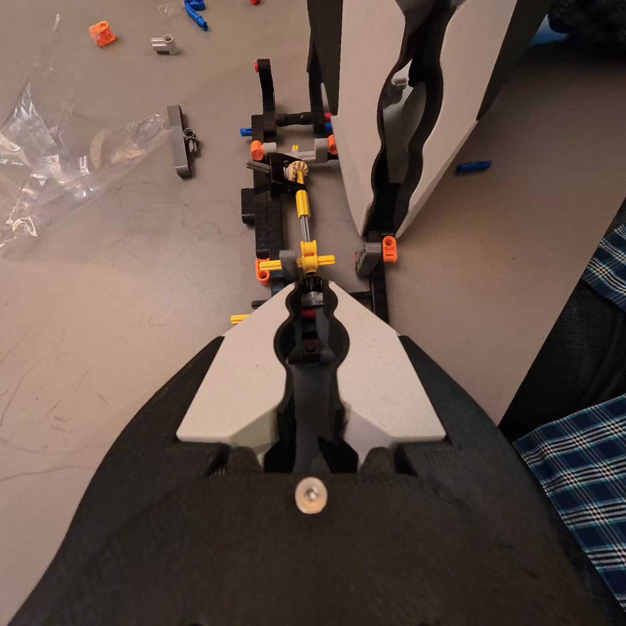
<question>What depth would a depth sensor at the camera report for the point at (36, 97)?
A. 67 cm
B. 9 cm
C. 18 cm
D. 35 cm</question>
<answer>C. 18 cm</answer>
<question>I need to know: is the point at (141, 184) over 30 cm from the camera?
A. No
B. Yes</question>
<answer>A. No</answer>
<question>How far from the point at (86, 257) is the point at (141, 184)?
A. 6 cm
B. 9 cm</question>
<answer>A. 6 cm</answer>
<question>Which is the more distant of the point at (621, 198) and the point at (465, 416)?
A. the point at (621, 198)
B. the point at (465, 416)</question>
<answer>A. the point at (621, 198)</answer>
